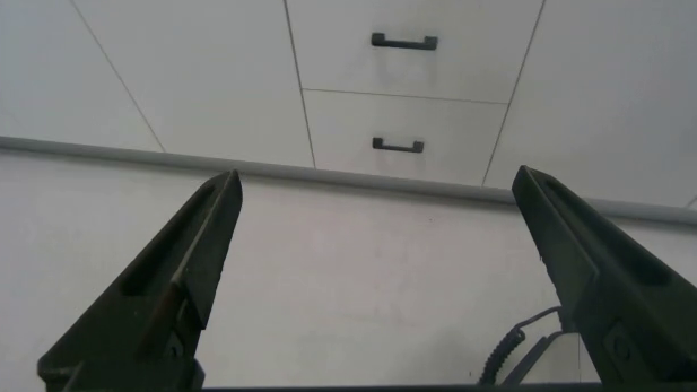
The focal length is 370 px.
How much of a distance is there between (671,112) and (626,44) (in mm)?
172

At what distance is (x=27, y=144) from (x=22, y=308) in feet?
1.72

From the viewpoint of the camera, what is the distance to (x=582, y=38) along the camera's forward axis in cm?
55.3

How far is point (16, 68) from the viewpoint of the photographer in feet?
2.68

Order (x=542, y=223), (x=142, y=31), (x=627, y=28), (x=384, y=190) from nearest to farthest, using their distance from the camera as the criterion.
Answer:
(x=542, y=223) < (x=627, y=28) < (x=142, y=31) < (x=384, y=190)

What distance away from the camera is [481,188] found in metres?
0.90

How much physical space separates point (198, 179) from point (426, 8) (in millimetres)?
735

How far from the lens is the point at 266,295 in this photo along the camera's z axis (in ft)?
2.64

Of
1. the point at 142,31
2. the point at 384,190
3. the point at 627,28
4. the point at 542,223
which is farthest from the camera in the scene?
the point at 384,190

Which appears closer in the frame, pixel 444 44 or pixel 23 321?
pixel 444 44

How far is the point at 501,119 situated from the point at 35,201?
1161mm

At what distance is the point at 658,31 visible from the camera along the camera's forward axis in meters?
0.53

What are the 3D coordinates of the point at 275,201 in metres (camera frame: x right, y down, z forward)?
(-0.189, 0.016, 0.960)

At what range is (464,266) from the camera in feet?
2.73

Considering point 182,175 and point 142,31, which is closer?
point 142,31

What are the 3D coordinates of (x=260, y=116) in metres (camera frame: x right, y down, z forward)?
(-0.187, -0.165, 0.796)

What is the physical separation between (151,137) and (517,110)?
2.683 ft

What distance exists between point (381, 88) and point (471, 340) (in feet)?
1.68

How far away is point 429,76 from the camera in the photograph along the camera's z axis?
2.124ft

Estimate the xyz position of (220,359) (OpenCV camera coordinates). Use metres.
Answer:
(-0.248, 0.317, 0.722)

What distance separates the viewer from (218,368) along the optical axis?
71.1 cm

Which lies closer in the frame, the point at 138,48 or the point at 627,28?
the point at 627,28

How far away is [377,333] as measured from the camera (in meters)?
0.74
